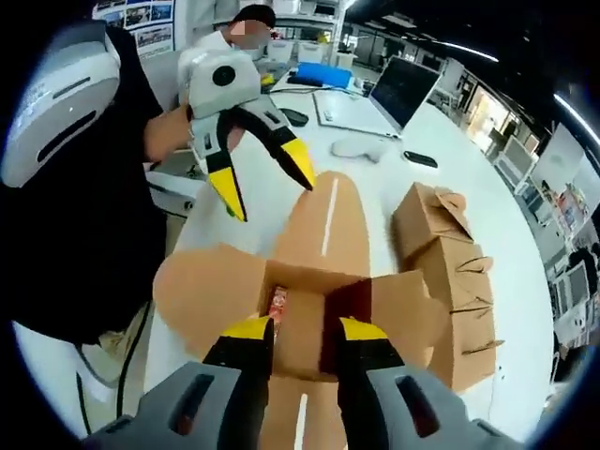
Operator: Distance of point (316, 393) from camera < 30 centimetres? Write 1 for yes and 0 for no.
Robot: 1
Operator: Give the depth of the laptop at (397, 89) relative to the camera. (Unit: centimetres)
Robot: 49.5 centimetres
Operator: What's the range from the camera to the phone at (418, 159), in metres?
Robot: 0.441 metres
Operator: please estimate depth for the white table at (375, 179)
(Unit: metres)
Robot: 0.382 metres
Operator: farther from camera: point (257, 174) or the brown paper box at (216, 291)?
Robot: Point (257, 174)
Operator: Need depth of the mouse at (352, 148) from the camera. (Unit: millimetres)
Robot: 404 millimetres
